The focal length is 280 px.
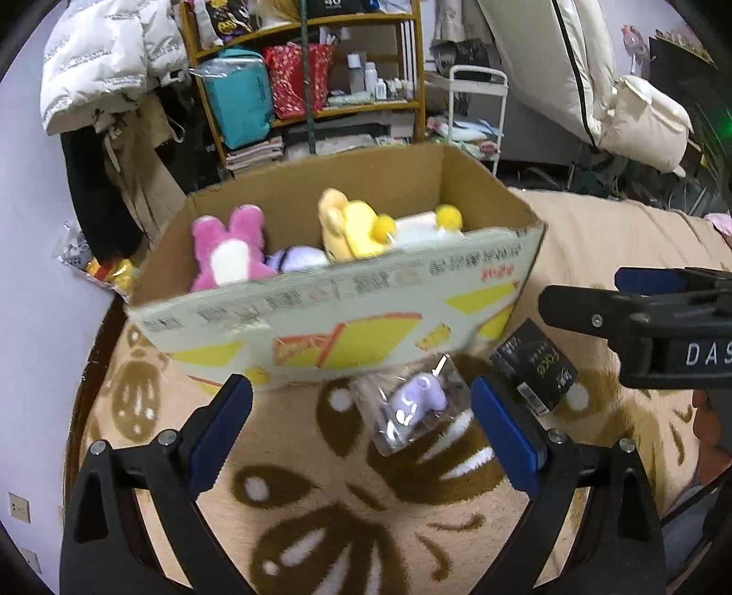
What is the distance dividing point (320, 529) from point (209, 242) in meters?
0.226

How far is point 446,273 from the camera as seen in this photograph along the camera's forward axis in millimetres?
138

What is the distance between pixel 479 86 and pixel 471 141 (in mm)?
187

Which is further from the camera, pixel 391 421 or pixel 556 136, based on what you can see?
pixel 556 136

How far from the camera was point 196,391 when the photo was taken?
20.9 centimetres

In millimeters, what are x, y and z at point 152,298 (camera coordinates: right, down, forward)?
(-131, 1, 141)

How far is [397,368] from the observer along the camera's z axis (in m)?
0.202

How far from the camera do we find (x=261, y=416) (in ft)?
0.617

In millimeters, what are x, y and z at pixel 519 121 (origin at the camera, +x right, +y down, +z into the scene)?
(762, -853, 1008)

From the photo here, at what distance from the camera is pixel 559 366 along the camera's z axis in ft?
0.539

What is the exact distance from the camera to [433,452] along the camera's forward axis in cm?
16.6

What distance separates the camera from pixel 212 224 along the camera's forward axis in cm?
20.5

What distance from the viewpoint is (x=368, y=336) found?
0.544 ft

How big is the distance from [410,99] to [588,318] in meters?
0.953

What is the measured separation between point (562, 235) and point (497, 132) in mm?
682

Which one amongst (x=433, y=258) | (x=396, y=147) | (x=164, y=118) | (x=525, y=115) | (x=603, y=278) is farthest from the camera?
(x=525, y=115)

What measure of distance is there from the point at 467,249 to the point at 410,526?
0.562ft

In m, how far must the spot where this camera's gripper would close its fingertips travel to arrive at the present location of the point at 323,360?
0.052

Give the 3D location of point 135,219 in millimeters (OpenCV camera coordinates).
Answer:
(-729, -250, 664)

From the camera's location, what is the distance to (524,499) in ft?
0.433

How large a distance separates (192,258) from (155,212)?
79.4 cm

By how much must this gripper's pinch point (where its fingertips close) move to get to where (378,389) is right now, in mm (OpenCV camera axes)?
(12, 31, 64)

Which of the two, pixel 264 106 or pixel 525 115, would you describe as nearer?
pixel 264 106

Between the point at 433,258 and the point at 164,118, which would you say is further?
the point at 164,118

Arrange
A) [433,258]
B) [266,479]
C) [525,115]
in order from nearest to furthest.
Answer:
[433,258], [266,479], [525,115]

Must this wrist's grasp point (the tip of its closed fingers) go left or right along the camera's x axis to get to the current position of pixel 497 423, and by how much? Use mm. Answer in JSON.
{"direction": "right", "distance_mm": 47}

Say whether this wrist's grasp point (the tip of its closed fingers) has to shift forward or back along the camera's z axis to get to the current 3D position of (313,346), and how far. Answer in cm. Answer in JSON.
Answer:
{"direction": "forward", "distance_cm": 3.3}
